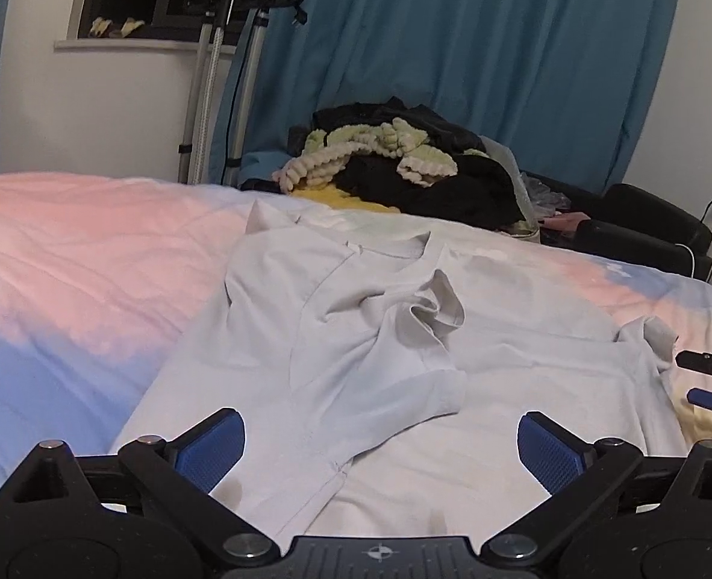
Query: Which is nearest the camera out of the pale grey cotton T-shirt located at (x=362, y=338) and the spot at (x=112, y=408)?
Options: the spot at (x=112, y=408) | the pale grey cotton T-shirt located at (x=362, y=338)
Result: the spot at (x=112, y=408)
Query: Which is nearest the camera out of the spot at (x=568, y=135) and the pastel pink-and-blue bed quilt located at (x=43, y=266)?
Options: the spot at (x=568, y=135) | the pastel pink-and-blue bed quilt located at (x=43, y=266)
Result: the pastel pink-and-blue bed quilt located at (x=43, y=266)
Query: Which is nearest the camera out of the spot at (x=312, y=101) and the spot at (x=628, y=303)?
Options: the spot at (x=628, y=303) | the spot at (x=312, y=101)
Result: the spot at (x=628, y=303)
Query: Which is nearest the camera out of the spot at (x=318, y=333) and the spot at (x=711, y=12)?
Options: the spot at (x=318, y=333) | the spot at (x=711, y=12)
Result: the spot at (x=318, y=333)
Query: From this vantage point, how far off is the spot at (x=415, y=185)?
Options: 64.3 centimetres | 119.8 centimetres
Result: 119.8 centimetres
